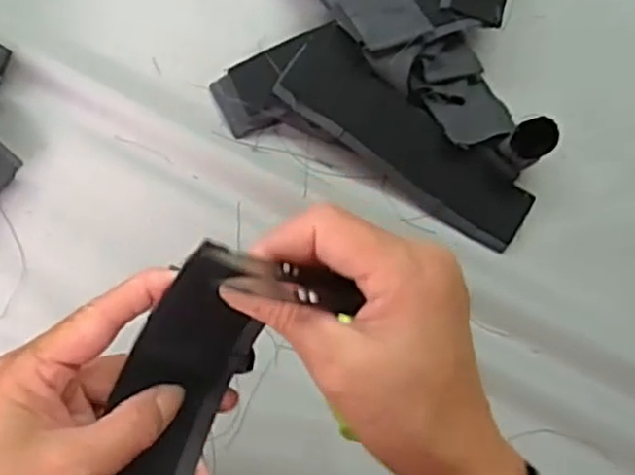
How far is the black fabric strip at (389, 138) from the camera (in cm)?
46.3
